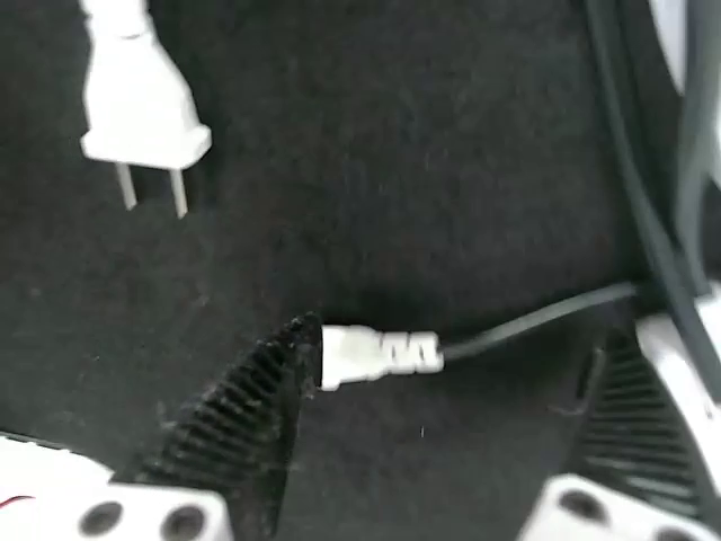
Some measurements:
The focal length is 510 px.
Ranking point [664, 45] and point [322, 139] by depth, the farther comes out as point [322, 139].
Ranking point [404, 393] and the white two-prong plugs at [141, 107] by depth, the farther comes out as point [404, 393].
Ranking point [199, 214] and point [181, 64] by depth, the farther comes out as point [199, 214].
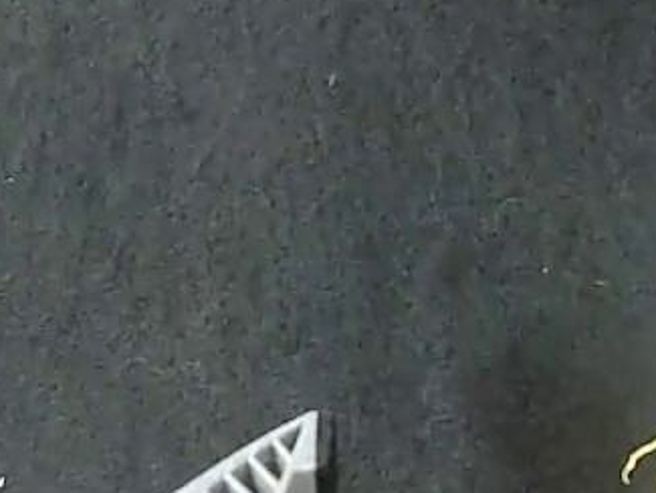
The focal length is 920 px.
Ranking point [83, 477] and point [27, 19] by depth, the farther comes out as point [27, 19].
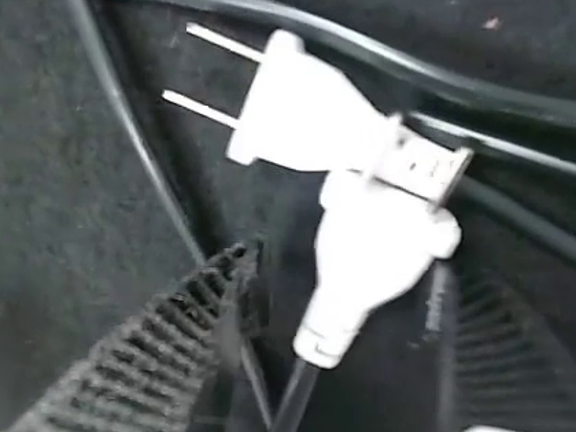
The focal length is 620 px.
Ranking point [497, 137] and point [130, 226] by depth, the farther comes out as point [130, 226].
